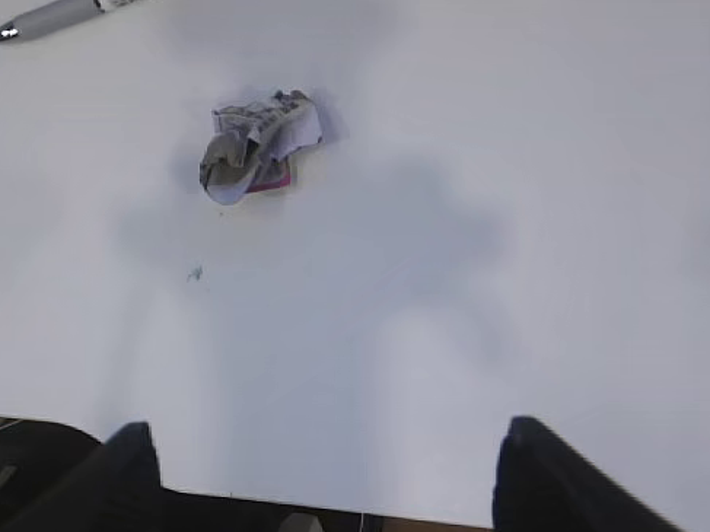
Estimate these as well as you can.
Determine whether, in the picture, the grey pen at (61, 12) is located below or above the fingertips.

In the picture, the grey pen at (61, 12) is above the fingertips.

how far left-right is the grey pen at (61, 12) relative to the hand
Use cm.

11.1 cm left, roughly.

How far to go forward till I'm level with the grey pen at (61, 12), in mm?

Close to 247 mm.

